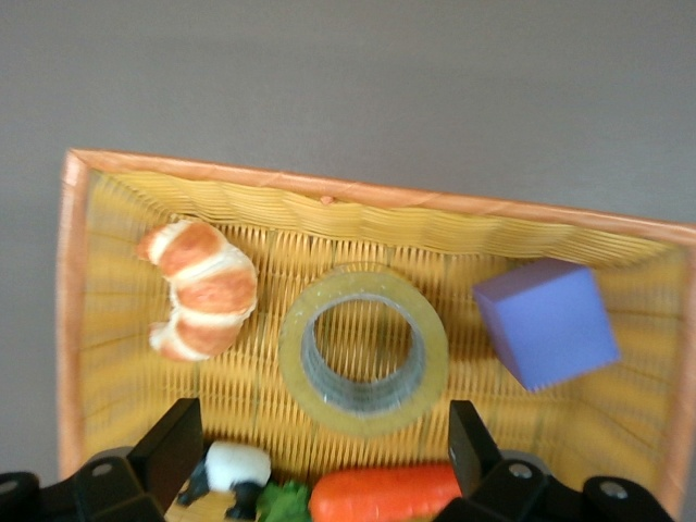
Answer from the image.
remaining gripper advance to the tape at pixel (x=364, y=350) (inches) = 6.4
the tape at pixel (x=364, y=350) lateral side vs the fingertips = right
